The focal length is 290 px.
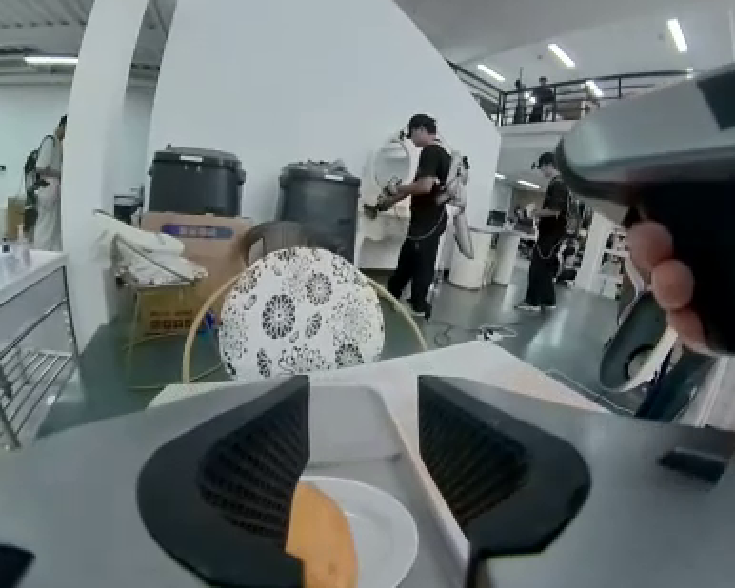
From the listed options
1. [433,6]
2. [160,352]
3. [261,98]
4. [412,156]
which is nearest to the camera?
[160,352]

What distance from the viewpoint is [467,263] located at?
3.197 meters

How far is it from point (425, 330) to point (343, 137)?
1808 mm

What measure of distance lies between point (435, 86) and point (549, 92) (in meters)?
3.619

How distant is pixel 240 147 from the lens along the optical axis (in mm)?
1996

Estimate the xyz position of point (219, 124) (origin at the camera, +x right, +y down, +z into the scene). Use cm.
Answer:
(-117.7, -130.2, 185.6)

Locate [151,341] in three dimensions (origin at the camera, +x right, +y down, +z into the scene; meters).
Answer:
(-1.152, 0.295, 1.348)

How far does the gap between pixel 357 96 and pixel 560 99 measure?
466.2 cm

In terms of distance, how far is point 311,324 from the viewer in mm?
700

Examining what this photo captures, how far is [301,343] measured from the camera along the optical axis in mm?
683

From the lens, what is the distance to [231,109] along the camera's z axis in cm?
184.3

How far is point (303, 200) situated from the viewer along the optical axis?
1742 mm

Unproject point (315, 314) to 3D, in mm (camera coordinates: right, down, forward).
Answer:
(-128, 53, 705)

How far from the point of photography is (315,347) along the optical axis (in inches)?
27.46

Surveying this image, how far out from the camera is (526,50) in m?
5.030

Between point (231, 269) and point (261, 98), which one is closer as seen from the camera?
point (231, 269)

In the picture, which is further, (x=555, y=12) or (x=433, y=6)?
(x=433, y=6)

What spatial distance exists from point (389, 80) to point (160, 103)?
81.23 inches

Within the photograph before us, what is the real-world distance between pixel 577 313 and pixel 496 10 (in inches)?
256.22

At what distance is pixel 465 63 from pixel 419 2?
2062 mm

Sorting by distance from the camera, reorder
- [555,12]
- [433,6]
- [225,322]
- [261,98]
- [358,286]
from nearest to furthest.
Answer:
[225,322], [358,286], [261,98], [555,12], [433,6]

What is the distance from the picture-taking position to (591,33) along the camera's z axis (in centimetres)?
365.9

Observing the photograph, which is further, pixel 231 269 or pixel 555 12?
pixel 555 12
